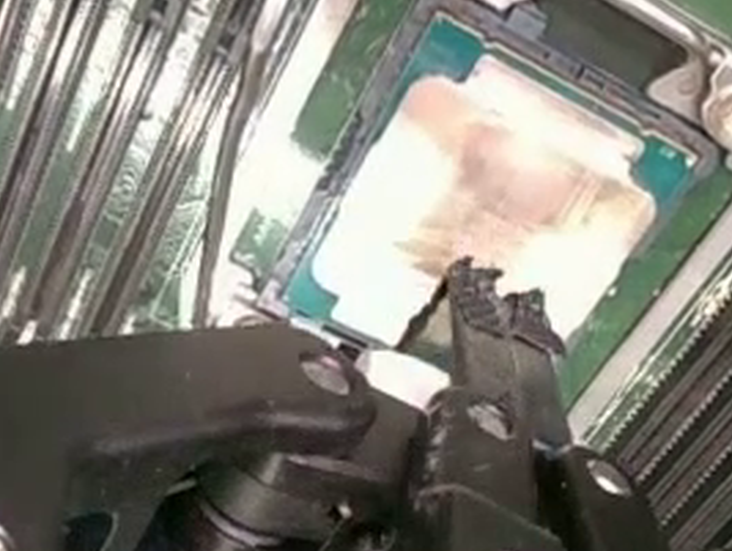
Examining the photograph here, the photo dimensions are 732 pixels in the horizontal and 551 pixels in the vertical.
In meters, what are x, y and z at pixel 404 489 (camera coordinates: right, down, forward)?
(0.004, 0.022, 0.109)

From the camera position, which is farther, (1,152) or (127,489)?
(1,152)

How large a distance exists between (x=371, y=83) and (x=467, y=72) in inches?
0.56

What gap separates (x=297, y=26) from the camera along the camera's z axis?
162 millimetres

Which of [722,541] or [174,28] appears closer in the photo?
[174,28]

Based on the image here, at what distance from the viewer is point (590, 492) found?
0.12m

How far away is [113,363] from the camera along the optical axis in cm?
9.8

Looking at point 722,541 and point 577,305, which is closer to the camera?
point 577,305

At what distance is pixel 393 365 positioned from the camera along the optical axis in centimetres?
14.7

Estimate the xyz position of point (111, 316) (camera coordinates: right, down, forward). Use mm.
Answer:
(-43, 7, 186)

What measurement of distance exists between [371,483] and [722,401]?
9.9 centimetres

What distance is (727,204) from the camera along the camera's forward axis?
0.17 metres

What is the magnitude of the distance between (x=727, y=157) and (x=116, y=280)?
9.9cm

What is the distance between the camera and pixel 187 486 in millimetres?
107

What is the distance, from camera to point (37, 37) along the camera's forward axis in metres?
0.16

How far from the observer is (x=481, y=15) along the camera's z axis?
0.16 metres

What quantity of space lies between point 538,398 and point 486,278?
30 mm

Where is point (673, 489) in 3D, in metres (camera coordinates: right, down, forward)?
(0.057, 0.040, 0.197)

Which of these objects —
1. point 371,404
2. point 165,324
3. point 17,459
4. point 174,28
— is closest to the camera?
point 17,459

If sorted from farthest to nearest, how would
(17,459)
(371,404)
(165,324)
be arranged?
(165,324)
(371,404)
(17,459)

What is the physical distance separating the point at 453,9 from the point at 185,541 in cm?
8.7

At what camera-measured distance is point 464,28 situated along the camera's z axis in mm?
158
